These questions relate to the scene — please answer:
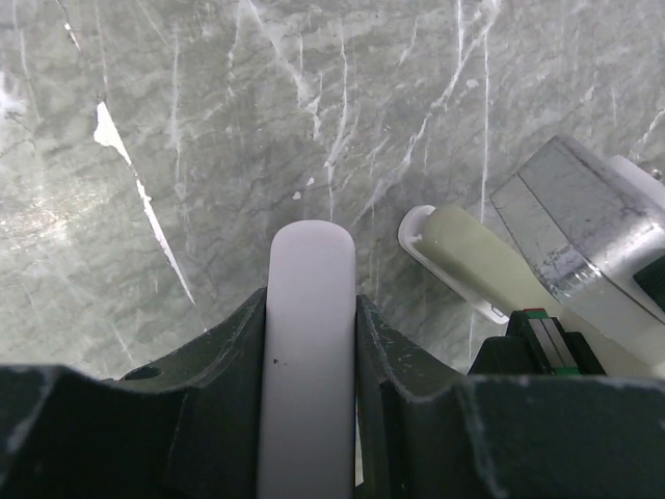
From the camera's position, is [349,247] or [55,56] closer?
[349,247]

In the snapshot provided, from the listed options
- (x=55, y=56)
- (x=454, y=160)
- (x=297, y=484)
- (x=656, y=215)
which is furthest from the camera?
(x=454, y=160)

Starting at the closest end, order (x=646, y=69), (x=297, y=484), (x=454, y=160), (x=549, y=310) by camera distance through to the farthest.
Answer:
1. (x=297, y=484)
2. (x=549, y=310)
3. (x=454, y=160)
4. (x=646, y=69)

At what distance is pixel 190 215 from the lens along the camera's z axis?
194 millimetres

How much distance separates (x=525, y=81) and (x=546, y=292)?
0.459ft

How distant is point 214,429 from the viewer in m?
0.07

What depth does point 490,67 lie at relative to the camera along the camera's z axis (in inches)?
9.91

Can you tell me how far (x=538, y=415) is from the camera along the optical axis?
3.2 cm

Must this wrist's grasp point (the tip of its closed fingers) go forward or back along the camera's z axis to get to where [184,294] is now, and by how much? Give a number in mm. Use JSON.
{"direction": "forward", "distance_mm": 48}

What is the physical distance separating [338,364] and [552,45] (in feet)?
0.89

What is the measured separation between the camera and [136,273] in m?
0.19

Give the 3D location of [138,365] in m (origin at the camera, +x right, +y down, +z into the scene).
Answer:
(-0.092, 0.054, 0.193)

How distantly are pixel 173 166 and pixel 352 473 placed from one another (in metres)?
0.15

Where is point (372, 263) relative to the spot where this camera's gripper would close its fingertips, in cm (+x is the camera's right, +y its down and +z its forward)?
(3.0, -1.1, 8.6)

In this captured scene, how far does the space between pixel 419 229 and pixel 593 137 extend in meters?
0.18

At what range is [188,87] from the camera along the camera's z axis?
0.19 metres

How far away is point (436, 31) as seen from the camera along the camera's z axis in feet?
0.77

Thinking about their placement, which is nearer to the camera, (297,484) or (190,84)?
(297,484)

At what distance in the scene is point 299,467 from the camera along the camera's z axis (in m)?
0.11

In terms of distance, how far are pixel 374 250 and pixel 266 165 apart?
77 millimetres

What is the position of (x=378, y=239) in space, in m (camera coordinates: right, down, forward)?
(0.027, -0.007, 0.235)

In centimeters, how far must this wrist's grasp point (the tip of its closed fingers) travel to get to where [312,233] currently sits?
3.2

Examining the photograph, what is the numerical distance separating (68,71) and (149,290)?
100 millimetres

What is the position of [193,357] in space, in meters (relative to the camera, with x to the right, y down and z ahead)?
(-0.029, 0.022, 0.085)

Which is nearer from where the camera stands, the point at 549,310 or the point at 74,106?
the point at 74,106

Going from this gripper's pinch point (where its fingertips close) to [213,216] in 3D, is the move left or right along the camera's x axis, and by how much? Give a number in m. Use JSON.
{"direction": "left", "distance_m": 0.051}

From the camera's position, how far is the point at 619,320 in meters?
0.08
